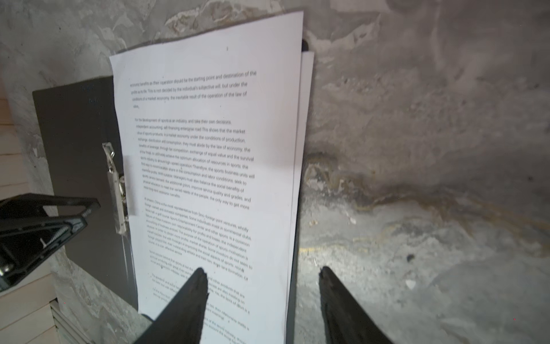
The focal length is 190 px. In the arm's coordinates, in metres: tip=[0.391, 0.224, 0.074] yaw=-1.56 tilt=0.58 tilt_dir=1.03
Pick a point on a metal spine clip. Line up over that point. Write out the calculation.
Metal spine clip: at (116, 191)
Going straight down, the gripper lands at: (297, 228)
Gap right in the picture ≈ -0.236 m
Gap up in the picture ≈ -0.004 m
Picture right, in the arm's axes = (cos(yaw), sin(yaw)) = (cos(-1.56), sin(-1.56)) = (0.011, -1.000)
Picture up, in the arm's axes = (-sin(yaw), cos(yaw)) = (1.000, 0.011)
Move = gap right × picture right + gap up × picture up = -0.236 × (0.011, -1.000) + (-0.004) × (1.000, 0.011) = (-0.007, 0.236) m
Target = tip + move = (0.391, 0.224) + (-0.007, 0.236) = (0.384, 0.460) m
Length of the move = √((-0.007)² + 0.236²) = 0.236 m
Already lined up (within 0.02 m)? 0.236 ≥ 0.02, so no
